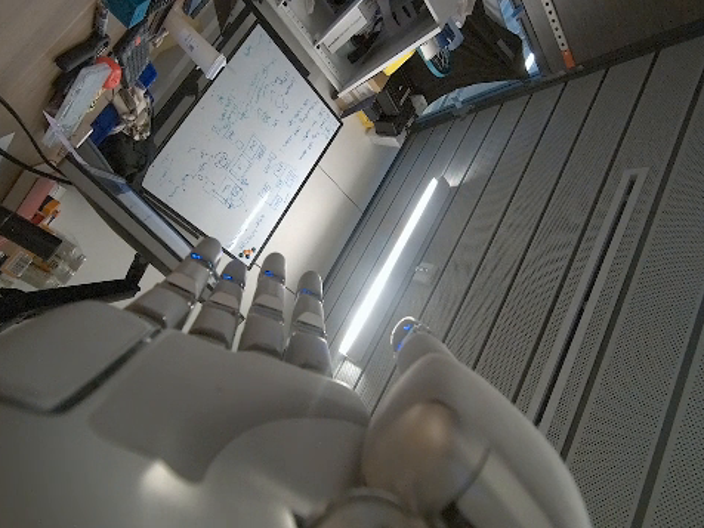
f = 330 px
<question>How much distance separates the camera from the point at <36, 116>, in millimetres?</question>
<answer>634 mm</answer>
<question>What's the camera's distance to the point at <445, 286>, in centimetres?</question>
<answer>176.9 cm</answer>
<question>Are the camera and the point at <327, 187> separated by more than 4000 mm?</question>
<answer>No</answer>
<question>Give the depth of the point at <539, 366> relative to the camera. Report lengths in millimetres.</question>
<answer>1284 mm</answer>
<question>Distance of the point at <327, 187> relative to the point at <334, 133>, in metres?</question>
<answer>0.382 m</answer>
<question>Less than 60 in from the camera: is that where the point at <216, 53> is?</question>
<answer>Yes</answer>
